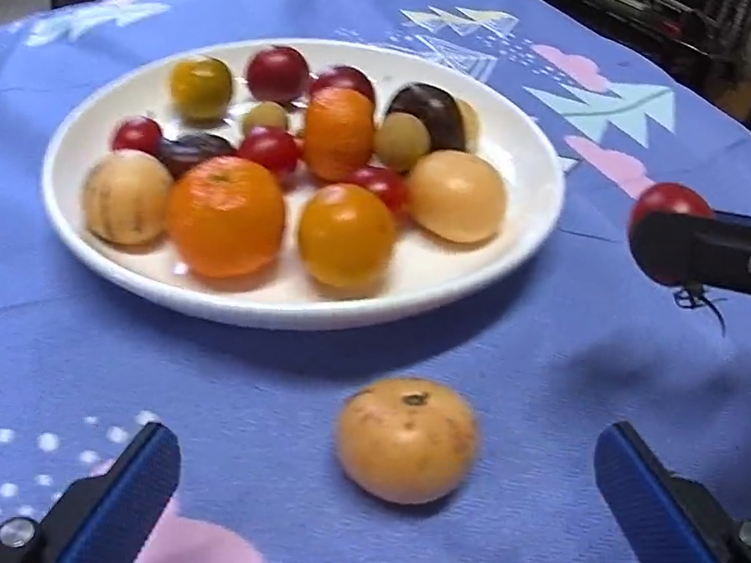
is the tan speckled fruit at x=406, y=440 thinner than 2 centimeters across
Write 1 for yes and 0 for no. 0
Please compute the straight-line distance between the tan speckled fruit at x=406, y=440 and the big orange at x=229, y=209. 9.9 centimeters
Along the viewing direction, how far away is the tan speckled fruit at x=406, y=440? 13.4 centimeters
